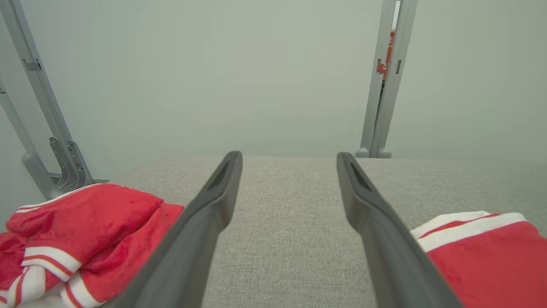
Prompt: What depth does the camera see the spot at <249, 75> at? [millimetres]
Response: Its depth is about 642 mm.

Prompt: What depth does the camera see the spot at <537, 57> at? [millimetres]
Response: Its depth is about 532 mm.

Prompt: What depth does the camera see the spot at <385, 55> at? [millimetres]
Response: Its depth is about 580 mm.

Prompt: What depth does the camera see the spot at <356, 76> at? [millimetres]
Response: Its depth is about 611 mm.

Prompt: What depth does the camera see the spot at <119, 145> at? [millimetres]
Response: Its depth is about 803 mm.

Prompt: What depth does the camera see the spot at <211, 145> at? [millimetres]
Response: Its depth is about 766 mm.

